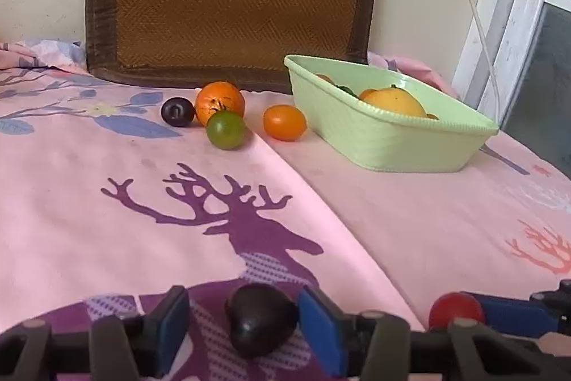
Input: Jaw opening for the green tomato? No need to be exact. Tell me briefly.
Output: Somewhere near 1 inch.
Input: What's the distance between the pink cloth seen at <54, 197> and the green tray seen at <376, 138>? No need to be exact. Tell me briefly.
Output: I get 9 inches.
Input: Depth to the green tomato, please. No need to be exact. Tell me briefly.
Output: About 12 inches from the camera.
